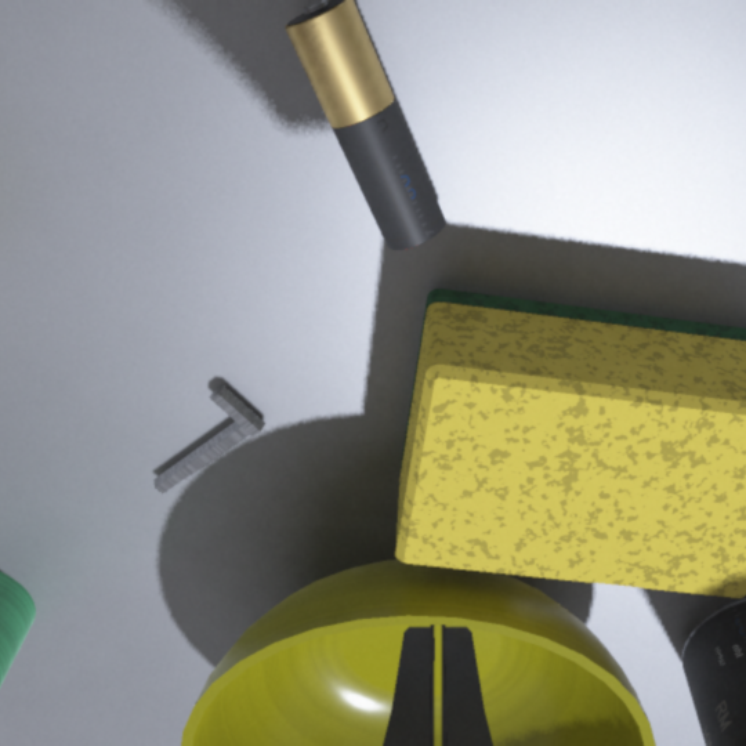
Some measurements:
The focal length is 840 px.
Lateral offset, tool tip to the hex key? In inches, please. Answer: left: 2.3
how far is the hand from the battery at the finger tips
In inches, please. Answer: 3.9
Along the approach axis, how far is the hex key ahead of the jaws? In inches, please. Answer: 3.6
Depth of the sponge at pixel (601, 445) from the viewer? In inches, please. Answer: 7.2
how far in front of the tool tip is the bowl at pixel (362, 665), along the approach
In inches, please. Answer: 3.6
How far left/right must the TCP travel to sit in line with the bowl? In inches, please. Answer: left: 0.9
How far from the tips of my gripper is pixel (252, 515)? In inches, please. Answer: 5.0
